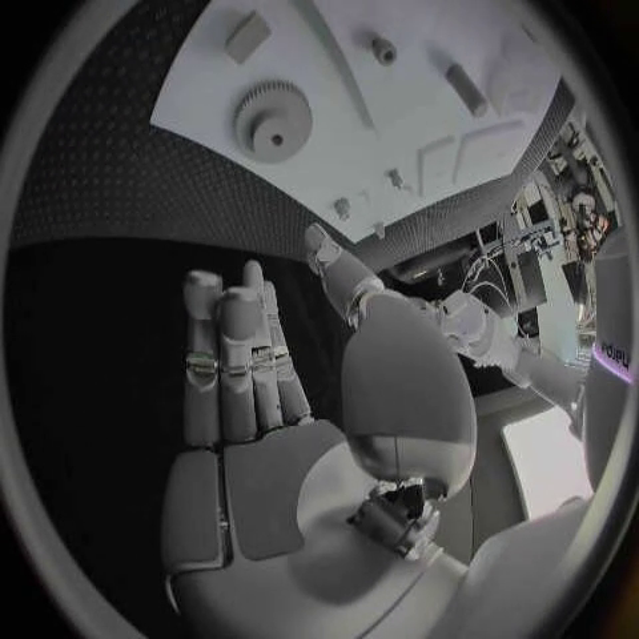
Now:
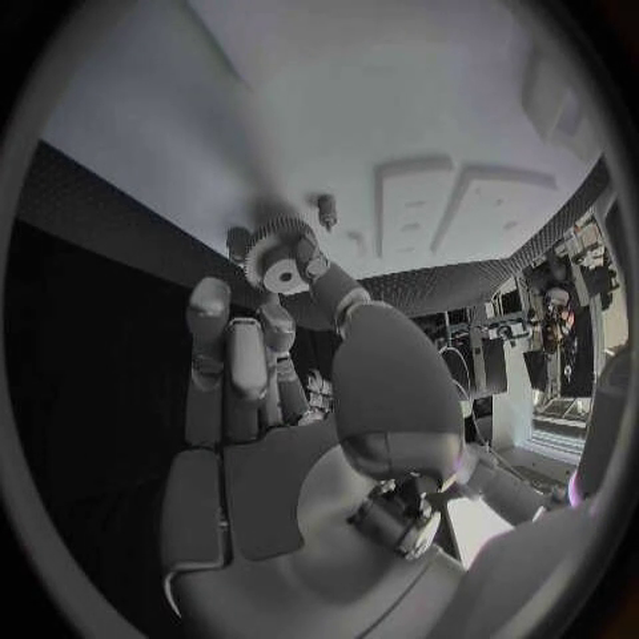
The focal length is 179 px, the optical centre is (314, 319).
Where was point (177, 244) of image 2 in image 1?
[294, 218]
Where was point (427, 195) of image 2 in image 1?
[445, 156]
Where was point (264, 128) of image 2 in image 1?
[371, 146]
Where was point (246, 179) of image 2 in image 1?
[356, 170]
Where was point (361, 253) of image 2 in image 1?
[410, 196]
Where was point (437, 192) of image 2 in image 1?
[450, 154]
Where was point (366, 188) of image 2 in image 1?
[414, 162]
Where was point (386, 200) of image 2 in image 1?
[424, 165]
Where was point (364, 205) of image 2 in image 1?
[412, 170]
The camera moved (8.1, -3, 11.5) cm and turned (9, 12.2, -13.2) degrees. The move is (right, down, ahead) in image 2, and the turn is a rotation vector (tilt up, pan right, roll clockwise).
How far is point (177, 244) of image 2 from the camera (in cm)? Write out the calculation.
Match in image 1: (294, 218)
Lens distortion: too large to triangulate
Depth ≈ 14.8 cm
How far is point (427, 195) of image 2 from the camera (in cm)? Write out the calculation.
Match in image 1: (445, 156)
Lens distortion: too large to triangulate
Depth ≈ 10.5 cm
